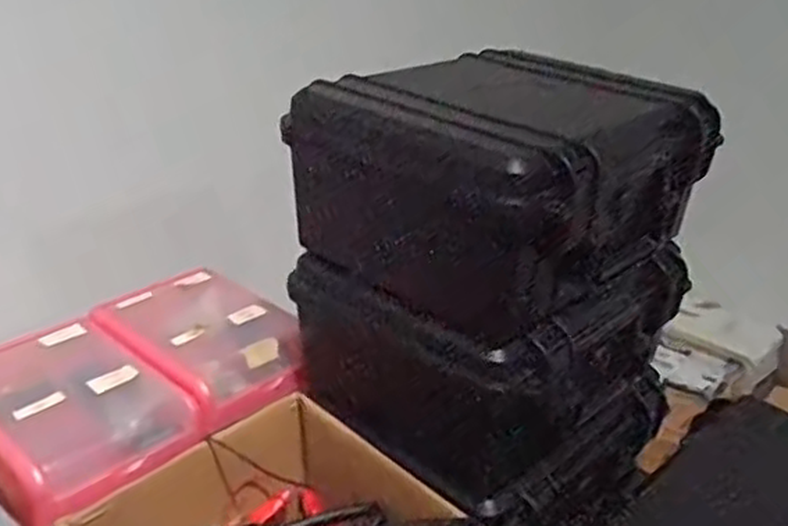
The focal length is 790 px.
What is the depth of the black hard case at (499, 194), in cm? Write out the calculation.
Endpoints: (282, 139), (722, 139)
Real size: about 32.5 cm
Apparent size = 722 - 282 = 440 px
Distance = focal length * real size / apparent size = 790 * 32.5 / 440 = 58.4 cm
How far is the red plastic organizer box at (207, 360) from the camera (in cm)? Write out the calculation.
Endpoints: (90, 313), (297, 388)
Real size: about 19.5 cm
Apparent size = sqrt((297 - 90)^2 + (388 - 313)^2) = 220 px
Distance = focal length * real size / apparent size = 790 * 19.5 / 220 = 70.0 cm
